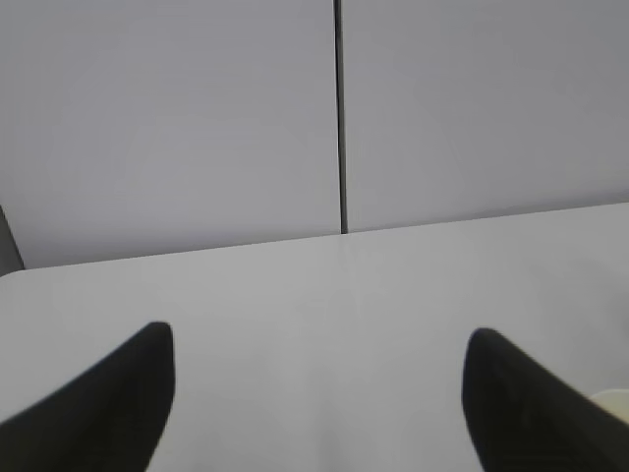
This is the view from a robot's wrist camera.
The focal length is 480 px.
Work out how far the spot at pixel 233,111 is from the camera's viewpoint. Give it in cm. Answer in a sentence.
In this image, the depth of the spot at pixel 233,111 is roughly 51.6 centimetres.
From the camera, how far is the spot at pixel 521,49 (cm)? Answer in a sentence.
The distance from the camera to the spot at pixel 521,49 is 51.8 centimetres.
What's the distance to the spot at pixel 475,435 from the camera position (cm)? Answer in a sentence.
From the viewpoint of this photo, the spot at pixel 475,435 is 11.3 centimetres away.
dist the spot at pixel 152,269 to the spot at pixel 521,49 (cm)? Answer in a sentence.
The straight-line distance between the spot at pixel 152,269 and the spot at pixel 521,49 is 46.4 centimetres.
